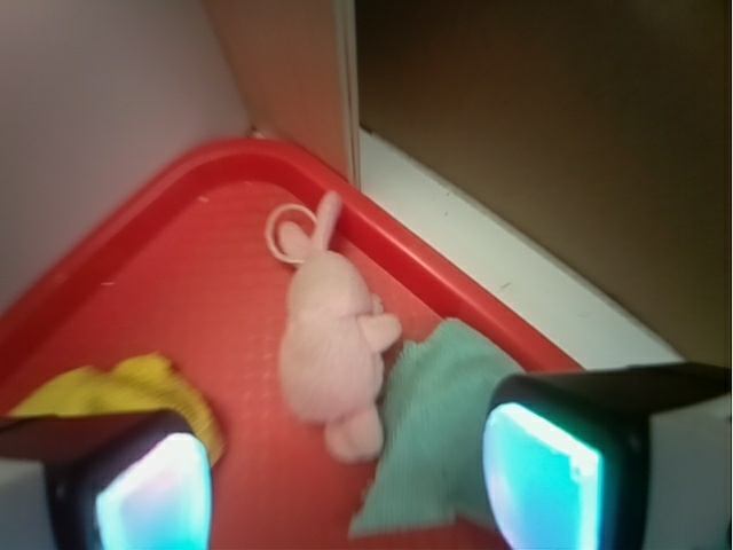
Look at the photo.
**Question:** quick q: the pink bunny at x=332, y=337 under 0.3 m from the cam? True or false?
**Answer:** true

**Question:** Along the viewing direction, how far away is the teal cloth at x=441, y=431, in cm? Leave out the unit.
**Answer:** 14.1

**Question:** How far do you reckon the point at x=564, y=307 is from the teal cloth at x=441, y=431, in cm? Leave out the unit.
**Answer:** 8.6

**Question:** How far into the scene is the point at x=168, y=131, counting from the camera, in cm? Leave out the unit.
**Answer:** 18.3

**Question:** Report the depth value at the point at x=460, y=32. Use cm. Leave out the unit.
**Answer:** 13.1

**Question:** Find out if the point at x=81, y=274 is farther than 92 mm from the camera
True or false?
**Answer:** true

